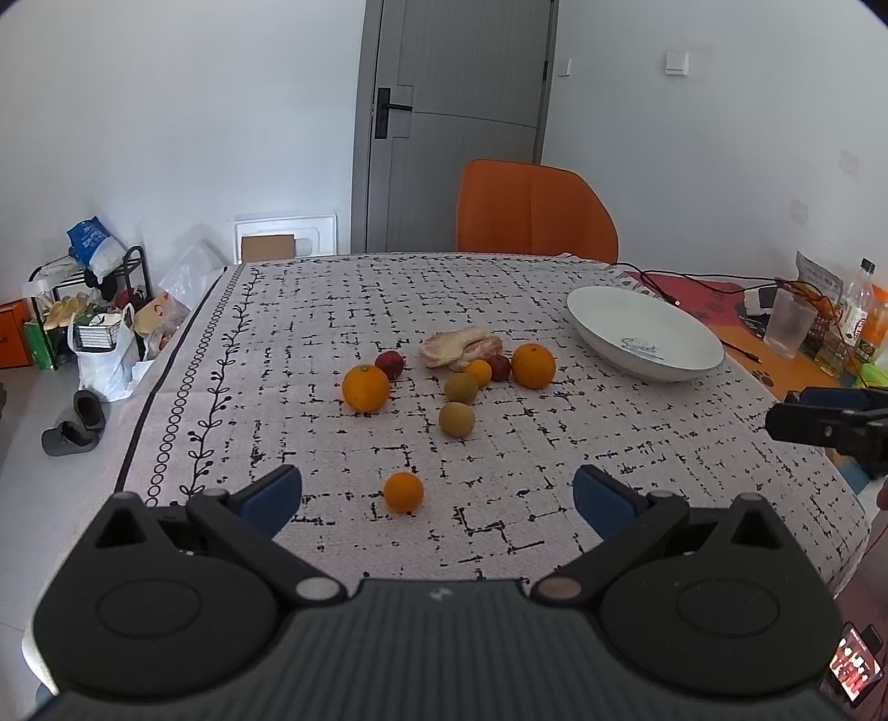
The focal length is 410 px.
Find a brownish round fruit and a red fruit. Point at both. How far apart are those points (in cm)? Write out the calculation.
Brownish round fruit: pixel (460, 389), depth ~ 33.9 cm
Red fruit: pixel (389, 361), depth ~ 35.8 cm
Offset across the image ~ 6.5 cm
Depth offset = 35.8 - 33.9 = 1.9 cm
Straight-line distance = sqrt(offset across the image**2 + depth offset**2) = sqrt(6.5**2 + 1.9**2) = 6.8 cm
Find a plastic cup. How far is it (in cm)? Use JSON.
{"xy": [793, 316], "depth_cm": 49.3}
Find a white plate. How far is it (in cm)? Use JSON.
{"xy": [642, 334], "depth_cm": 48.7}
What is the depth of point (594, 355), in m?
0.440
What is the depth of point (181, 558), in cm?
5.8
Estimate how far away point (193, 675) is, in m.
0.035
